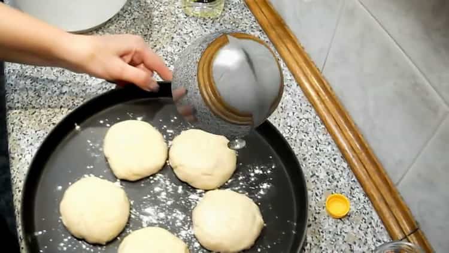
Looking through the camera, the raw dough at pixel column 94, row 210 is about 0.887 metres away.
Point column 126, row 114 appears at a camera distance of 0.987 metres.
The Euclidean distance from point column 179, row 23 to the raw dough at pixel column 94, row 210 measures 0.398 metres.
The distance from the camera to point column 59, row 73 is 1.051 metres.
